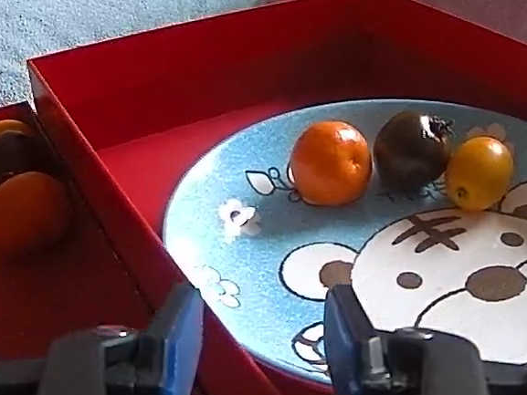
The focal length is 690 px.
Input: Is the yellow fruit near column 480, row 172 less or more of a hazard to an arm working on the right side of the view than to one on the left?
a. more
b. less
Output: a
Input: With a horizontal ruler's zero at the left edge of the photo, which has the larger reading, the orange near column 28, row 211 or the yellow fruit near column 480, row 172?
a. the yellow fruit
b. the orange
Output: a
Input: Scanning the image column by column from left to right, which do you reach first, the dark tomato near column 412, row 147 or the orange near column 28, row 211?
a. the dark tomato
b. the orange
Output: b
